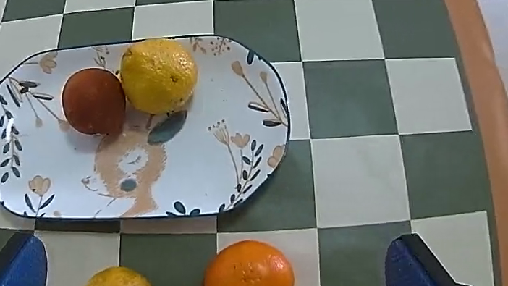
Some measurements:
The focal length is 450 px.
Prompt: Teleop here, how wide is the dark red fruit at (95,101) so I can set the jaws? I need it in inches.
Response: 2.1 inches

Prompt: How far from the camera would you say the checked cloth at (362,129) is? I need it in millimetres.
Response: 368 millimetres

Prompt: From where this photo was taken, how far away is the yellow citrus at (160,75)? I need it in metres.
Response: 0.335 metres

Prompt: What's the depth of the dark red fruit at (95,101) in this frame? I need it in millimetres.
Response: 342 millimetres

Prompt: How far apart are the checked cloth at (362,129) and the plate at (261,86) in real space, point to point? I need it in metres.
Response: 0.095 metres

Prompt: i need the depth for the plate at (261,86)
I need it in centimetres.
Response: 37.1 centimetres

